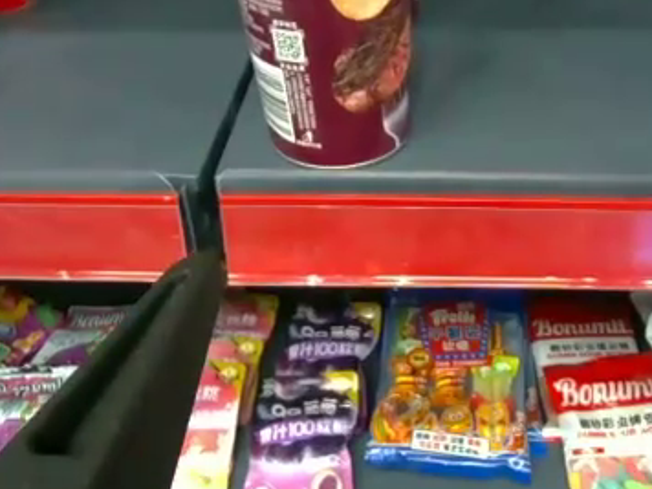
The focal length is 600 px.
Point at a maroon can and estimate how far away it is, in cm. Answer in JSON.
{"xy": [326, 52], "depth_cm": 22.0}
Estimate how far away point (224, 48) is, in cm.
33.4
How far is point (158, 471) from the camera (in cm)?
9.1
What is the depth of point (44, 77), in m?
0.317
